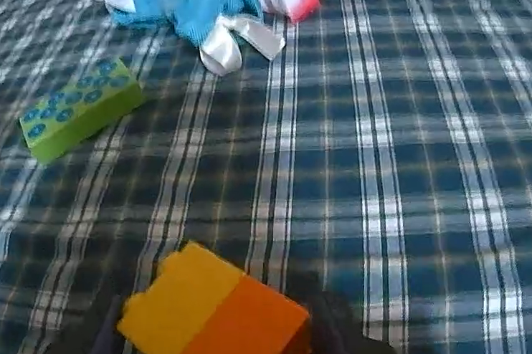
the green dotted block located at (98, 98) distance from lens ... 19.8 cm
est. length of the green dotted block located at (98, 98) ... 5.9 cm
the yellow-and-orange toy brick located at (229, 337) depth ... 9.6 cm
